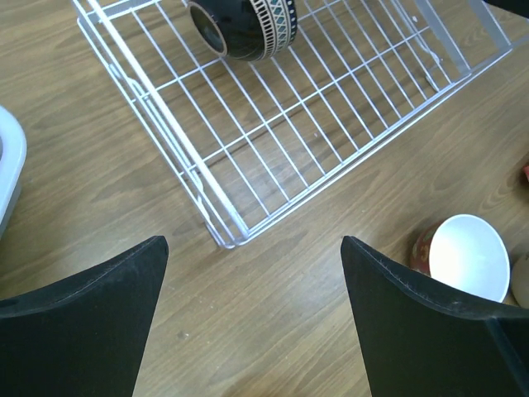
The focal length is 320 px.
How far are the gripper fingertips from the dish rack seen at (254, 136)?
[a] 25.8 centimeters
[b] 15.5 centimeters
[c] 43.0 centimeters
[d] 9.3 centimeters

a

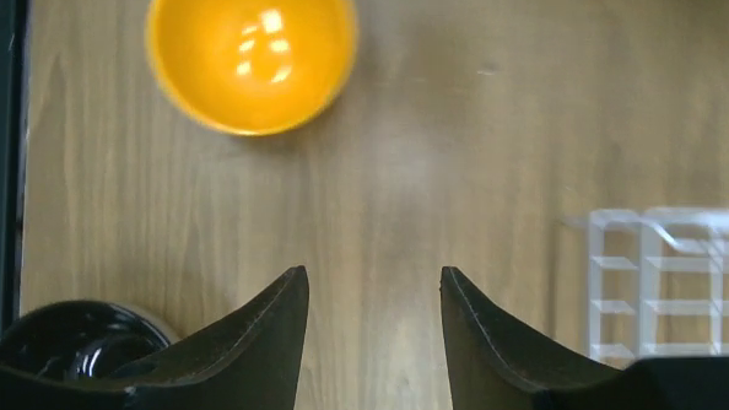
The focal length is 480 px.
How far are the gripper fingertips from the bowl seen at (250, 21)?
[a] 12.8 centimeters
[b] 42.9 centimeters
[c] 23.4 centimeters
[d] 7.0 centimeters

c

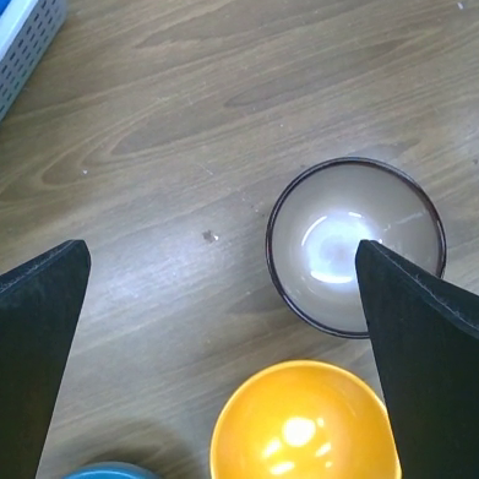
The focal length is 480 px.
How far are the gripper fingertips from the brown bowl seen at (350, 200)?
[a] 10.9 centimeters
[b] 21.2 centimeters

b

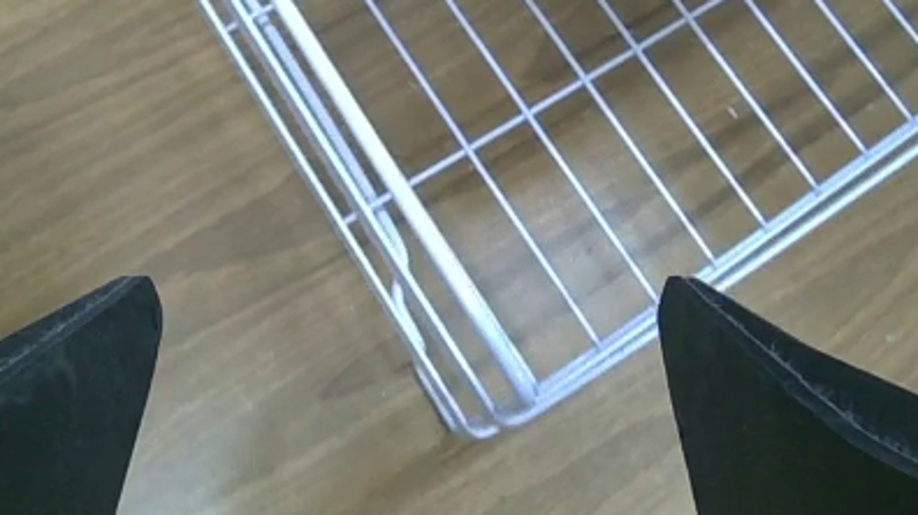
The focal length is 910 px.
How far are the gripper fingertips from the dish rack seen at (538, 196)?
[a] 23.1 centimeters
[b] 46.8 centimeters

a

